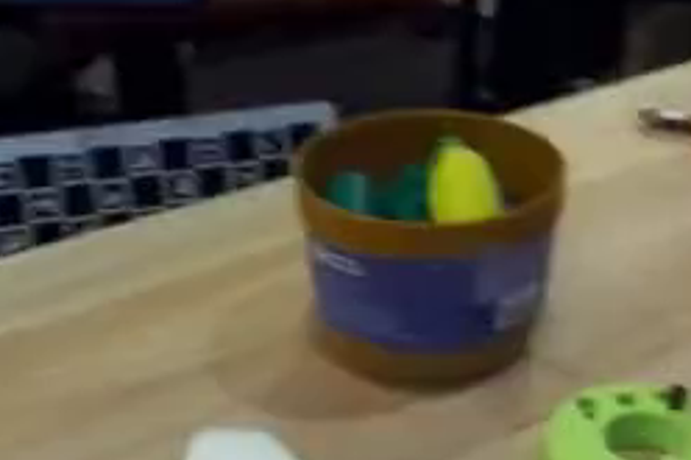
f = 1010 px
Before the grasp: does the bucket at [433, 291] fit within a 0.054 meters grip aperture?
no
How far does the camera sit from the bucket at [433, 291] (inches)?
around 18.5 inches
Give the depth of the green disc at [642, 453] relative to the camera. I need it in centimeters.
around 46.5 centimeters
